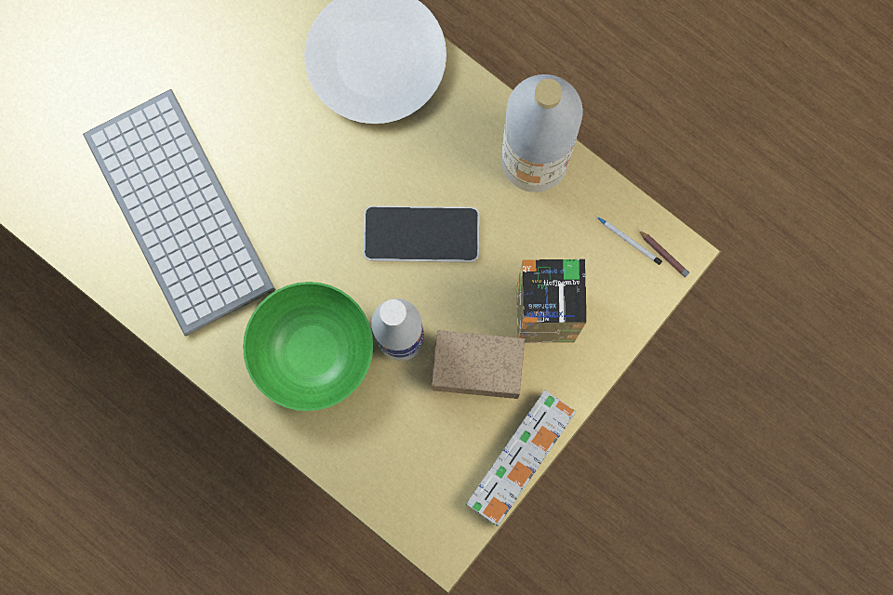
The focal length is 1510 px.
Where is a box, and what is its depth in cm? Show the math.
Pixel: (551, 300)
Edges: (517, 301), (585, 301)
Span in the image = 585 − 517 = 68 px
Physical span ≈ 7.9 cm
Depth = focal length × physical span / span in the image = 1510 × 7.9 / 68 = 175.4 cm
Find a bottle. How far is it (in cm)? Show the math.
Pixel: (398, 329)
Edges: (377, 339), (421, 319)
Span in the image = √((421 − 377)² + (339 − 319)²) = 48 px
Physical span ≈ 5.7 cm
Depth = focal length × physical span / span in the image = 1510 × 5.7 / 48 = 179.3 cm
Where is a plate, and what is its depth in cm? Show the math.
Pixel: (375, 58)
Edges: (305, 61), (445, 61)
Span in the image = 445 − 305 = 140 px
Physical span ≈ 18.3 cm
Depth = focal length × physical span / span in the image = 1510 × 18.3 / 140 = 197.4 cm
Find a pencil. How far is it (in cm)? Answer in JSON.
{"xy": [664, 254], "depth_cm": 194.9}
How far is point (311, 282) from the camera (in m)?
1.901
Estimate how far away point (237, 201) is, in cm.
197.5
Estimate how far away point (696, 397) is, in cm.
266.2
